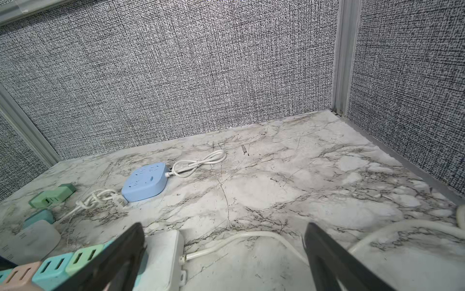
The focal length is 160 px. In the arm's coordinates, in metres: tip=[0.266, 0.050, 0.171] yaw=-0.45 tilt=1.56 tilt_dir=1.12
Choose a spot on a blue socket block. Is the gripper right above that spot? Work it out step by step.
Blue socket block: pixel (146, 182)
Where the gripper would land: below the picture
Gap right in the picture ~ -0.235 m
Gap up in the picture ~ 0.248 m
Picture right, in the arm's axes = (cos(yaw), sin(yaw)) = (cos(-0.45), sin(-0.45)) = (0.900, -0.435)
Picture up, in the arm's axes = (-sin(yaw), cos(yaw)) = (0.435, 0.900)
Move = gap right * picture right + gap up * picture up = -0.235 * (0.900, -0.435) + 0.248 * (0.435, 0.900) = (-0.104, 0.325) m
New position = tip + move = (0.266, 0.050) + (-0.104, 0.325) = (0.162, 0.375) m
Distance to move = sqrt((-0.104)**2 + 0.325**2) = 0.341 m
Lined up (within 0.02 m)? 0.341 >= 0.02, so no
